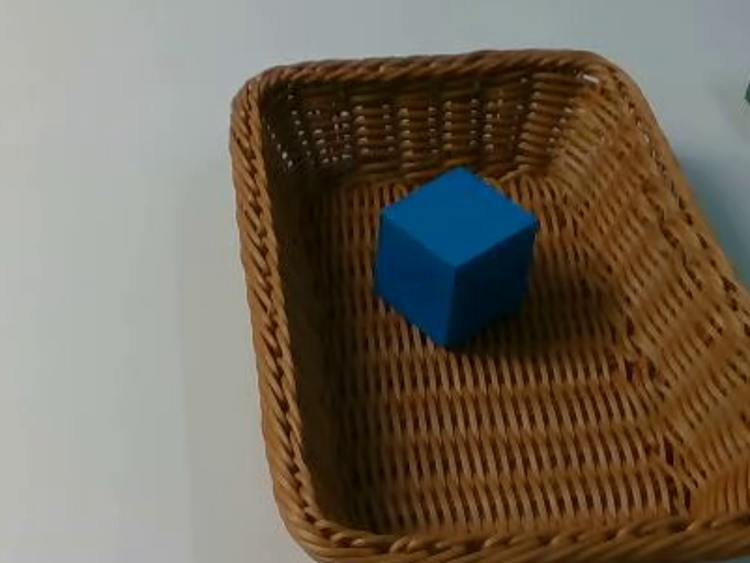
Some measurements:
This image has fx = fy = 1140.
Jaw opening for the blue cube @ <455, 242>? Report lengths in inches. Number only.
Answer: 3.0
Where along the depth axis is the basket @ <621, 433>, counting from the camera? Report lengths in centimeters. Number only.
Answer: 49.1
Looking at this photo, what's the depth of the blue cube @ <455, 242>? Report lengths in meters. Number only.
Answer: 0.490
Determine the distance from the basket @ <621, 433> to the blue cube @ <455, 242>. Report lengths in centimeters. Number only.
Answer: 10.8
